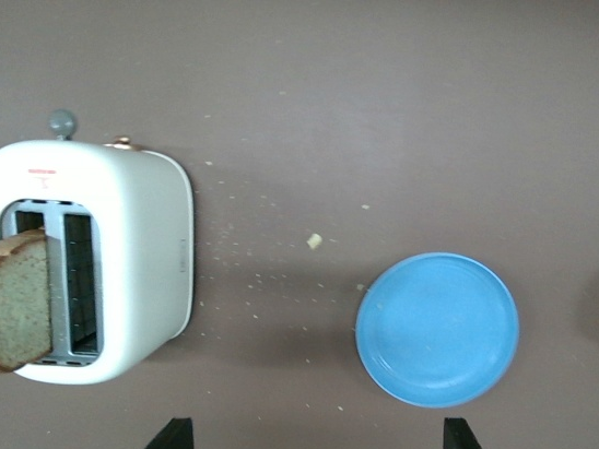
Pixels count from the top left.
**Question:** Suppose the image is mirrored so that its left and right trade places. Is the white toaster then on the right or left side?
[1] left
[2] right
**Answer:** [2]

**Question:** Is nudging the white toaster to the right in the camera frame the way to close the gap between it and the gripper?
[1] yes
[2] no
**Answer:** [1]

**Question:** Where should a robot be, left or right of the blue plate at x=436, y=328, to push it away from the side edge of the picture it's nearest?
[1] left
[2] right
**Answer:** [2]

